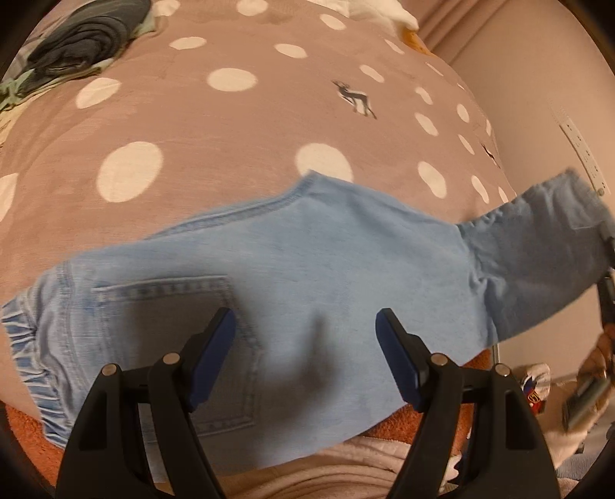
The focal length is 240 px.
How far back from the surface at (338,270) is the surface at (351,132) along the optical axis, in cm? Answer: Something like 8.8 cm.
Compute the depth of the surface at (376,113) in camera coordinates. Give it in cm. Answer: 34.1 cm, roughly.
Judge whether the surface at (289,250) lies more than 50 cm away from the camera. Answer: No
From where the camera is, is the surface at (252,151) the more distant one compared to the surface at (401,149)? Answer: No
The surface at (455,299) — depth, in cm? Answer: Maybe 24.6 cm.
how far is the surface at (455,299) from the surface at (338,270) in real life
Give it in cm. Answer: Best guess: 16.8 cm.
